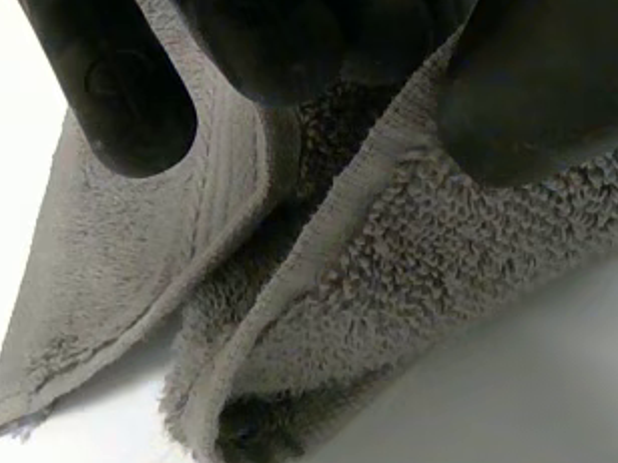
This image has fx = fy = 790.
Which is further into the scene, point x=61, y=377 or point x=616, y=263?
Looks like point x=61, y=377.

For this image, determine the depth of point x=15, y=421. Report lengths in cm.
Close to 22.6 cm.

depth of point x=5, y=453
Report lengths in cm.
I'd say 22.1 cm.

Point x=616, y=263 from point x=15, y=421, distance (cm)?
My estimate is 16.4 cm.

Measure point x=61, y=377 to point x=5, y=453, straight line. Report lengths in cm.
Best guess: 2.8 cm.

